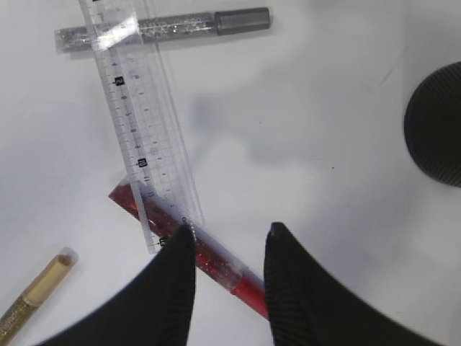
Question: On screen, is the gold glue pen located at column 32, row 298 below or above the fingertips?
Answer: Below.

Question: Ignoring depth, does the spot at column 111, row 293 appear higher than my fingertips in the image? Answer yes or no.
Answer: No.

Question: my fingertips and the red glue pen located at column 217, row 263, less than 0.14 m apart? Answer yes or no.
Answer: Yes.

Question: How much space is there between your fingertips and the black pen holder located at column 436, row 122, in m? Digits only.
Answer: 0.162

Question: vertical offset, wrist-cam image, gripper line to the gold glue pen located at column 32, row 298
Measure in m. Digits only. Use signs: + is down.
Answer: 0.097

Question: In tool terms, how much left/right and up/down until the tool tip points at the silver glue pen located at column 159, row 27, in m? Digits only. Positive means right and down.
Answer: -0.038, -0.058

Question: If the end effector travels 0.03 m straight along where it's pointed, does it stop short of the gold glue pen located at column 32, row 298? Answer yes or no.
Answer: Yes.

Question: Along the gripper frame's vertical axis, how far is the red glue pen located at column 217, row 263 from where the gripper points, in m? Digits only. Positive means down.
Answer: 0.079

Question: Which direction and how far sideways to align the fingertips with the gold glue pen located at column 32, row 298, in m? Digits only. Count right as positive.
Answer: -0.120

